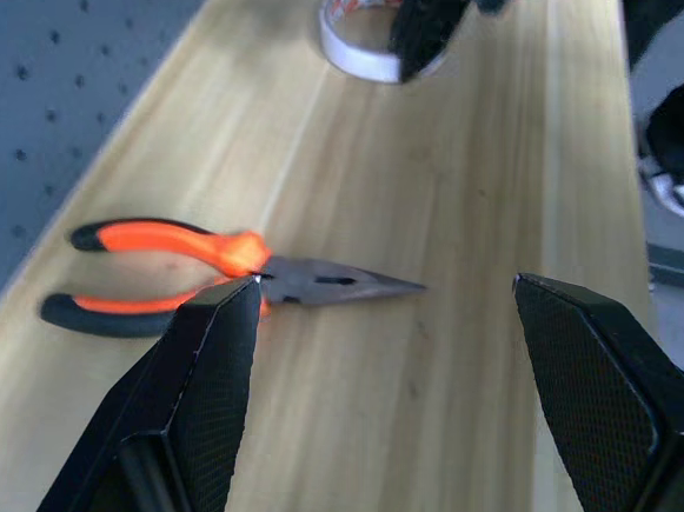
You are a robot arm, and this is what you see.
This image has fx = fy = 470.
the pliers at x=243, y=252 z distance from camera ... 20 cm
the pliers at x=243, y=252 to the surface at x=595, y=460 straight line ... 16 cm
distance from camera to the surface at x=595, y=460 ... 7 cm
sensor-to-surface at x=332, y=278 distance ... 20 cm
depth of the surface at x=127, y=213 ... 22 cm
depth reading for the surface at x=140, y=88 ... 26 cm
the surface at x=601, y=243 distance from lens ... 22 cm
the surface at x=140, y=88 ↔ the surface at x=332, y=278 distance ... 17 cm
